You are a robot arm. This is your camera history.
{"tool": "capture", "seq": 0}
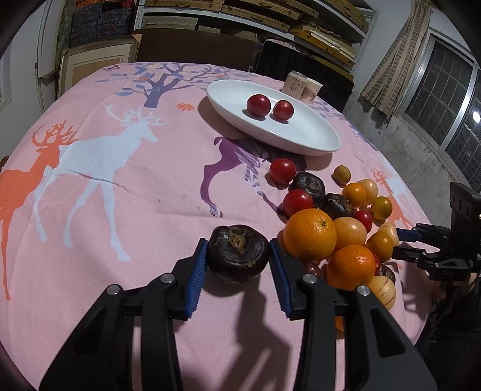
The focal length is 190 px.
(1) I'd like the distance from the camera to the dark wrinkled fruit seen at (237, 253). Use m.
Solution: 0.11 meters
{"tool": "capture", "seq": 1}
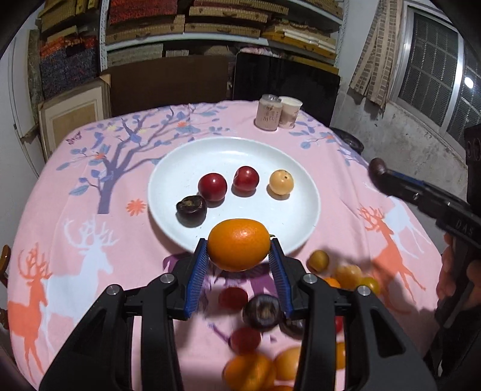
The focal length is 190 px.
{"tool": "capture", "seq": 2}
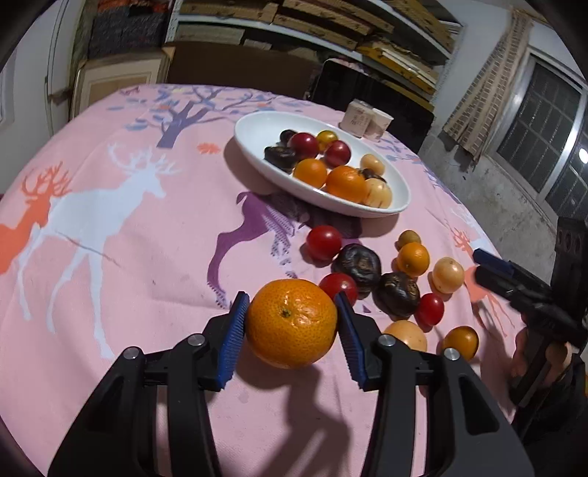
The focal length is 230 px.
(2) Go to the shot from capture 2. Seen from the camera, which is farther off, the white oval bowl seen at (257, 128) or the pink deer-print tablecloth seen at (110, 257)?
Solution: The white oval bowl
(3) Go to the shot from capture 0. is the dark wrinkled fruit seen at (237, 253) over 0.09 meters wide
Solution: No
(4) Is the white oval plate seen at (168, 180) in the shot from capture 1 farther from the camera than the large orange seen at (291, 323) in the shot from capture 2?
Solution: Yes
